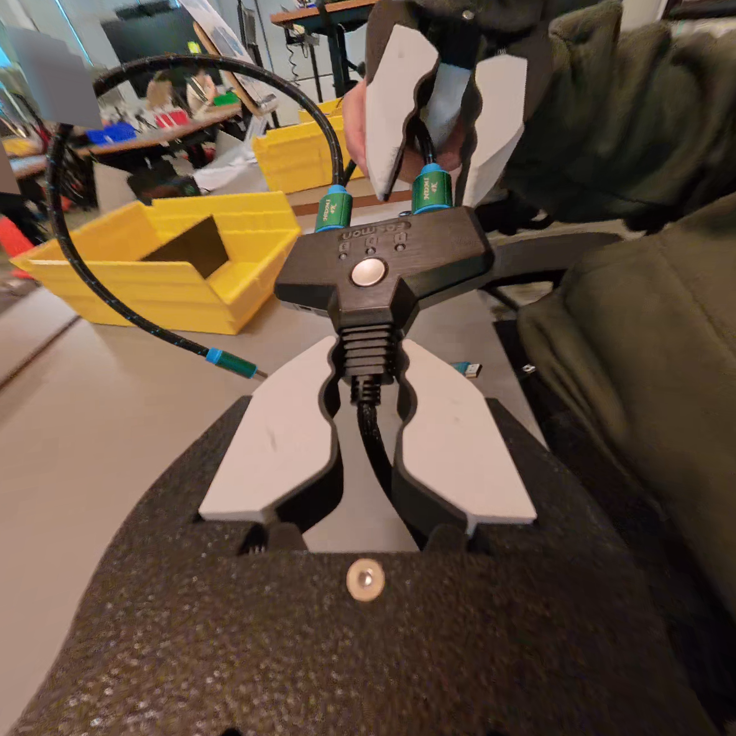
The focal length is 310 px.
nearest to cam (the spot at pixel [91, 488]|the yellow bin located at [159, 271]):
the spot at pixel [91, 488]
real distance the loose green plug located at [231, 363] to the black HDMI switch located at [382, 258]:
11.2 cm
the loose green plug located at [231, 363] distance from lens:
18.5 cm
more remote of the black HDMI switch located at [382, 258] and the spot at pixel [503, 504]:
the black HDMI switch located at [382, 258]
the spot at pixel [114, 228] depth:
48.4 cm
the spot at pixel [352, 282] range from camera:
13.1 cm
